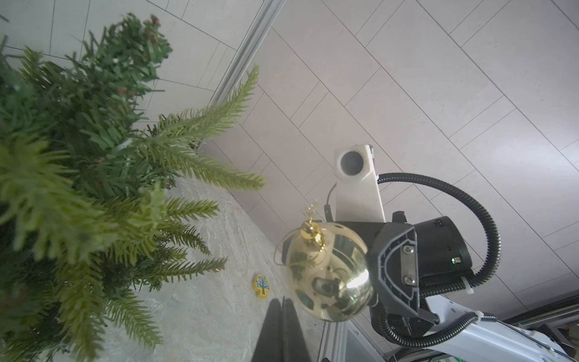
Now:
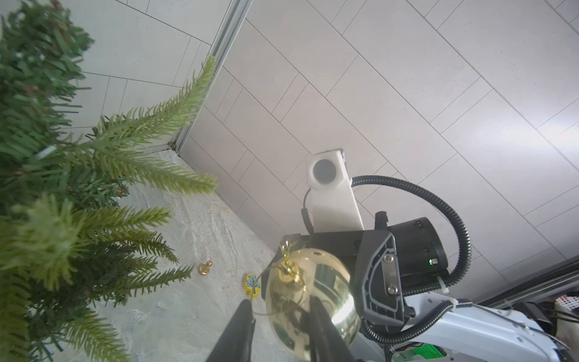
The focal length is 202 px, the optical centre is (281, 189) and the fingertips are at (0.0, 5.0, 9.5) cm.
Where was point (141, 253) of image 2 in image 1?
[175, 243]
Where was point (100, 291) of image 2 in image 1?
[140, 275]
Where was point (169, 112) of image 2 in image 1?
[217, 114]
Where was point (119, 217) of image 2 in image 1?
[174, 207]
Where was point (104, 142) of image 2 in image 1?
[163, 138]
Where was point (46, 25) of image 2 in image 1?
[143, 37]
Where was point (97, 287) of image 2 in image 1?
[137, 271]
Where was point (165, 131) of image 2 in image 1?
[214, 132]
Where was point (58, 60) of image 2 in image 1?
[145, 65]
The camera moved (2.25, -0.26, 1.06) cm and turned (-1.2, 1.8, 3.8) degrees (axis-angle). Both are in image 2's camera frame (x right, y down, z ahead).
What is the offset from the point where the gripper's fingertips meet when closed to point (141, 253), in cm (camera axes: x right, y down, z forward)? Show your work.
Match in image 1: (175, 243)
Lens distortion: small
Without the rotation = (175, 243) rotated by (1.2, -1.8, -3.8) degrees = (171, 247)
Disparity in x = 171 - 141 = 30 px
Pixels from centre = 171 - 281 = -110 px
Depth = (focal length * move right - pixels from centre * move ahead) / disparity = (202 * 2.25 - (-110) * 1.06) / 30 = (454.5 - (-116.6)) / 30 = 571.1 / 30 = 19.0 cm
Right of the camera ≈ -13.1 cm
Down from the camera ≈ 5.6 cm
Offset = (right, down, depth) - fingertips = (-13.1, 5.6, 19.0) - (0.0, 5.0, 9.5) = (-13.1, 0.6, 9.5) cm
Is that point where the fingertips would close? no
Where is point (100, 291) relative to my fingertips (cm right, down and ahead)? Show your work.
Match in image 1: (140, 275)
Lens distortion: small
Without the rotation = (140, 275) rotated by (1.2, -1.8, -3.8) degrees = (138, 281)
Disparity in x = 138 - 100 = 38 px
Pixels from centre = 138 - 281 = -143 px
Depth = (focal length * move right - pixels from centre * move ahead) / disparity = (202 * 2.25 - (-143) * 1.06) / 38 = (454.5 - (-151.58)) / 38 = 606.08 / 38 = 15.9 cm
Right of the camera ≈ -14.3 cm
Down from the camera ≈ 7.5 cm
Offset = (right, down, depth) - fingertips = (-14.3, 7.5, 15.9) - (0.0, 5.0, 9.5) = (-14.3, 2.5, 6.4) cm
Is that point where the fingertips would close? no
